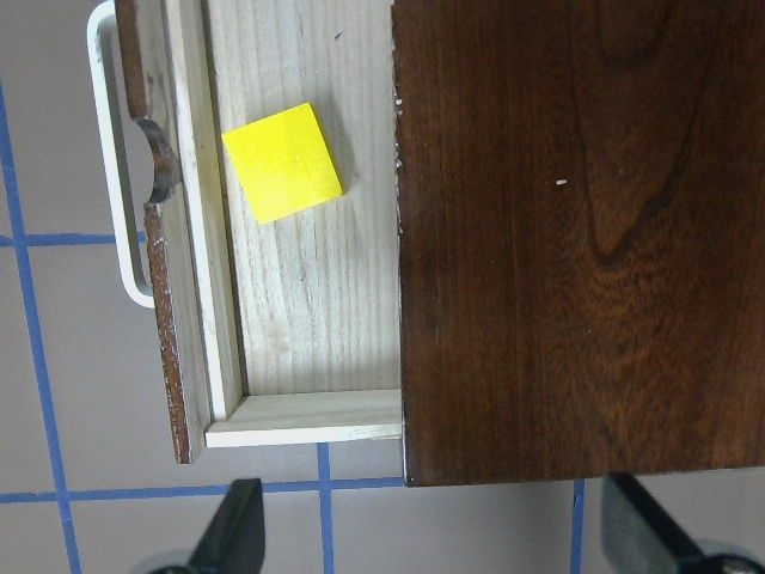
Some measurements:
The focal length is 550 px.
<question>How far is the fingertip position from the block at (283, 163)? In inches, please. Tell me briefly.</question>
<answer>7.4 inches away.</answer>
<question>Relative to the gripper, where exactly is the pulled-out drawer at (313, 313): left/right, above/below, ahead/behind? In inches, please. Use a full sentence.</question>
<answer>It's 2.4 inches to the left, 0.8 inches up and 7.8 inches forward.</answer>
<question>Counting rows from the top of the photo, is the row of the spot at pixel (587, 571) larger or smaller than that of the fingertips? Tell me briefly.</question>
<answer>The row number is larger for the spot at pixel (587, 571).</answer>
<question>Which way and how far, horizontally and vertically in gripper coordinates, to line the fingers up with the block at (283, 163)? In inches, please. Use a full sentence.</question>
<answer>The gripper should go 2.6 inches to the left and 4.2 inches up.</answer>
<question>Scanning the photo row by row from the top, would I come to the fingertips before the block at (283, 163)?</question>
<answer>No.</answer>
